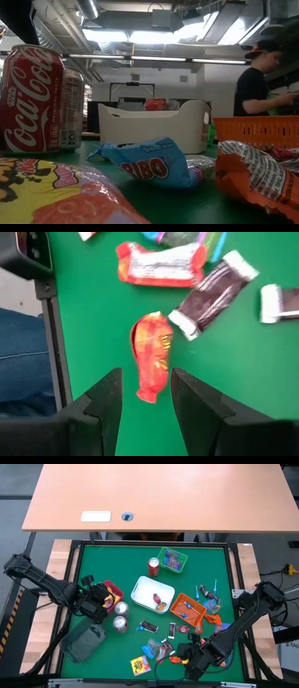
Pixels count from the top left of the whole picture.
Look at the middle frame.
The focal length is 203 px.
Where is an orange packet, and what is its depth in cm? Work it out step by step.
Location: (152, 353)
Edge pixels: (145, 401), (154, 312)
Span in pixels = sqrt((154 - 145)^2 + (401 - 312)^2) = 89 px
Real span: about 7.6 cm
Distance from the camera = focal length * real span / span in pixels = 203 * 7.6 / 89 = 17.3 cm
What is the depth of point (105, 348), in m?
0.20
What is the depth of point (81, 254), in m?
0.21
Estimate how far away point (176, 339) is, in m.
0.19
